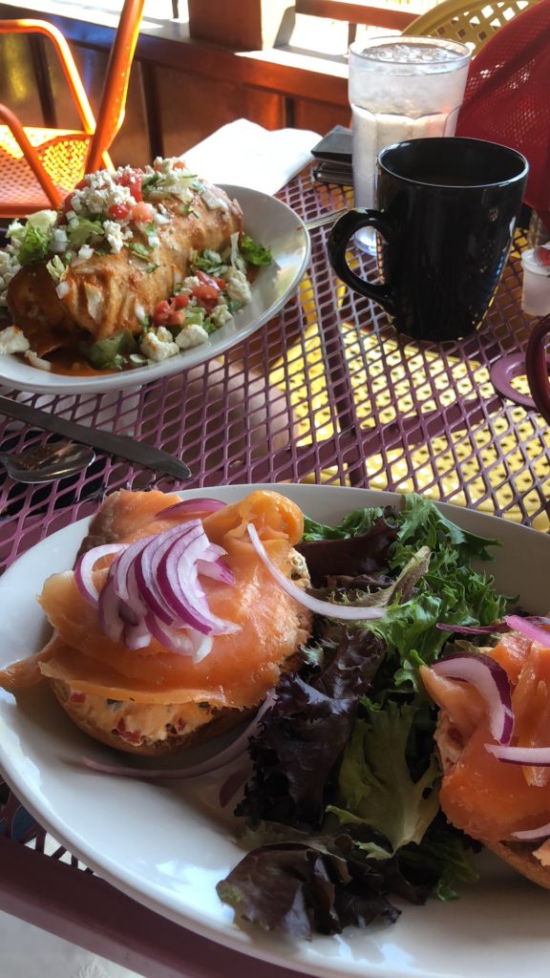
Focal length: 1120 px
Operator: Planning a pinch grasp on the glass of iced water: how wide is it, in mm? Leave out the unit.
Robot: 73
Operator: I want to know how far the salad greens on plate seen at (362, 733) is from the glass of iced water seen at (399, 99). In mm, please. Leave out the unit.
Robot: 435
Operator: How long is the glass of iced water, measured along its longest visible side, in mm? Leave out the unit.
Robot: 137
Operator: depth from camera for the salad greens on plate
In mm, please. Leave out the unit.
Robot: 432
